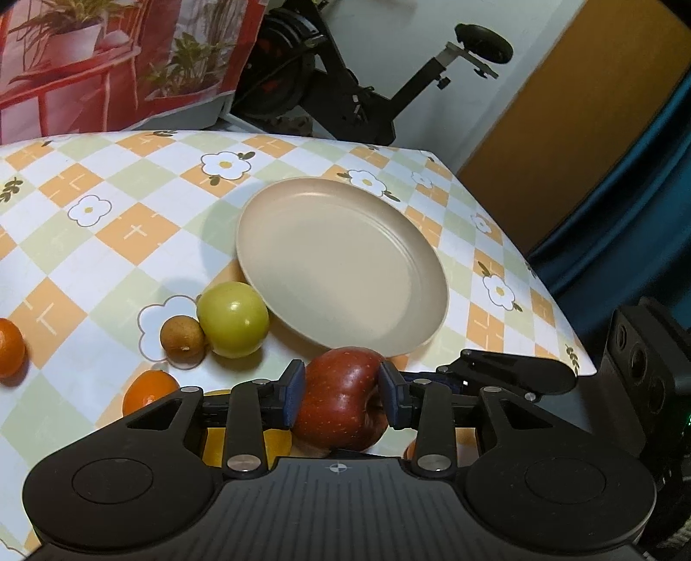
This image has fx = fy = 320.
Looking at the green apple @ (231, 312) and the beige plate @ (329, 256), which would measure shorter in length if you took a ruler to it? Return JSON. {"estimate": "green apple"}
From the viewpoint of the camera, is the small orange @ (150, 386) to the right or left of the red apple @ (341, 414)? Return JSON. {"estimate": "left"}
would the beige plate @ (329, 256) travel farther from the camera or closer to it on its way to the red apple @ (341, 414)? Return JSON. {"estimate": "closer"}
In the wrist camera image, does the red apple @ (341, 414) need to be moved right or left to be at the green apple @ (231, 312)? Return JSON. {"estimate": "left"}
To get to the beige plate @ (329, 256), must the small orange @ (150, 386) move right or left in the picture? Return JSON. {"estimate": "right"}
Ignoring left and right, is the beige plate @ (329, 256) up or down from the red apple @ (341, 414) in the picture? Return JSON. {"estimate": "up"}
